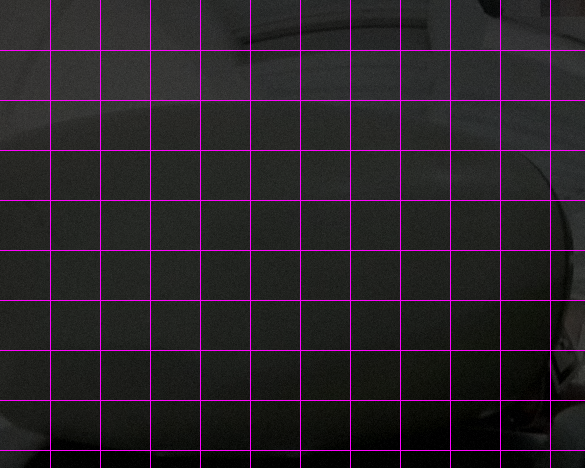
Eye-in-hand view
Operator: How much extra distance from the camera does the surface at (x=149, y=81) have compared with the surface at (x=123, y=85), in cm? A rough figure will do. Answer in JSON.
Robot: {"value_cm": 12}
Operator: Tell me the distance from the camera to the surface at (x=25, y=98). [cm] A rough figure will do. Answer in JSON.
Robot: {"value_cm": 38}
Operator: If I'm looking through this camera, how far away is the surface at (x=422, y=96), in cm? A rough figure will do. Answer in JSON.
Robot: {"value_cm": 184}
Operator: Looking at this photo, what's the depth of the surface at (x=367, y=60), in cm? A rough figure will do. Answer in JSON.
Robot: {"value_cm": 140}
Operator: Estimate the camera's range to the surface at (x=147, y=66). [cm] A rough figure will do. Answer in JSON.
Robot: {"value_cm": 80}
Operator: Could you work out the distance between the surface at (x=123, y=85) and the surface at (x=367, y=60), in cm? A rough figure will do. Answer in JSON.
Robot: {"value_cm": 134}
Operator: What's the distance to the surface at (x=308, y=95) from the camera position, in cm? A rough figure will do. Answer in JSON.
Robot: {"value_cm": 205}
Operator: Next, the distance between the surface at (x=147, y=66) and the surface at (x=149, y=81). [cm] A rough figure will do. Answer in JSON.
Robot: {"value_cm": 6}
